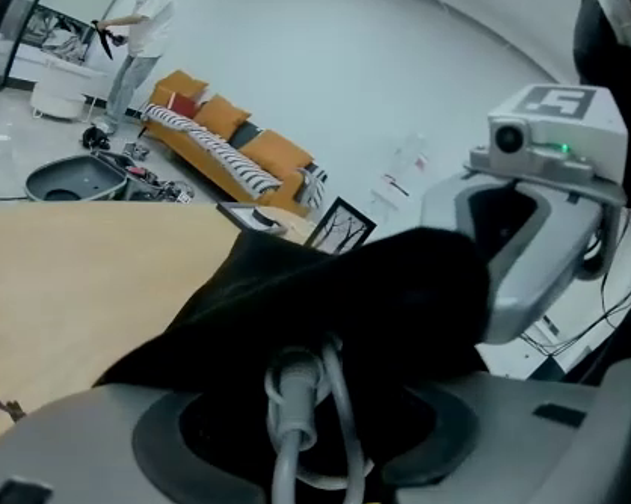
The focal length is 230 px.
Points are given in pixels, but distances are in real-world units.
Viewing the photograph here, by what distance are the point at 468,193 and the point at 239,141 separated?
2230 mm

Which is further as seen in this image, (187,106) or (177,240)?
(187,106)

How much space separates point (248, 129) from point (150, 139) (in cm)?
101.4

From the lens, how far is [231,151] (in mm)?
1522

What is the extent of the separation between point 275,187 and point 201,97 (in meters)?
1.773

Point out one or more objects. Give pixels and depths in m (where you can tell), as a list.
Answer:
- orange sofa [230, 135]: 1.848 m
- person [141, 15]

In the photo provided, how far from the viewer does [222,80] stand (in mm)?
1975

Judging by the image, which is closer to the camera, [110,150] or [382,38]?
[110,150]

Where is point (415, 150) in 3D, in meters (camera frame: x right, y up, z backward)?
(0.787, 0.784, -1.597)

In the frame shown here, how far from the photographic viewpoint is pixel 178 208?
0.332 meters

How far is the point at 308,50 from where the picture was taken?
1.714 metres

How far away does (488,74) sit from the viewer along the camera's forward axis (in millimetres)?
1360

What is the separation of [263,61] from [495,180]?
103.69 inches

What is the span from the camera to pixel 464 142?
1515 mm

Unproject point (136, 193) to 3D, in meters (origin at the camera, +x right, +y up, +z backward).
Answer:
(-0.869, 0.277, -0.904)

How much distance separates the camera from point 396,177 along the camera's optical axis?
163.8cm

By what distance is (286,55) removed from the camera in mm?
1772

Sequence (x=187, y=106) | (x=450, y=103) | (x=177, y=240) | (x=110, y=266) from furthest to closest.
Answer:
(x=187, y=106)
(x=450, y=103)
(x=177, y=240)
(x=110, y=266)
